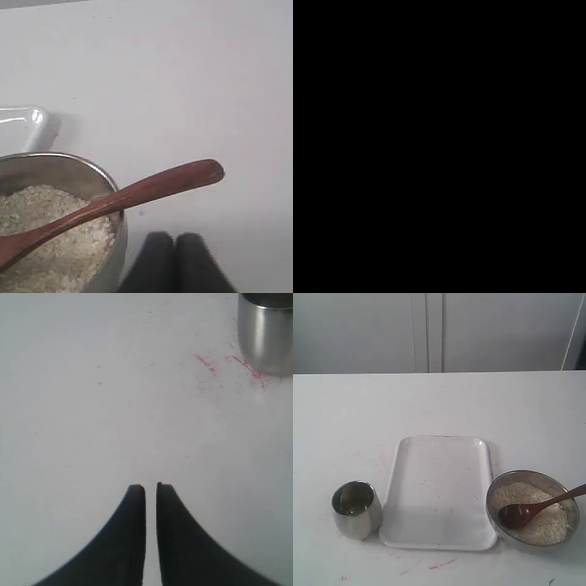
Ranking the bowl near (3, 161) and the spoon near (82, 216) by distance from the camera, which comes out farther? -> the bowl
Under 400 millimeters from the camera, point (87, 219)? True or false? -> true
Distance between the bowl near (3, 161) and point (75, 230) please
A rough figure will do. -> 69 millimeters
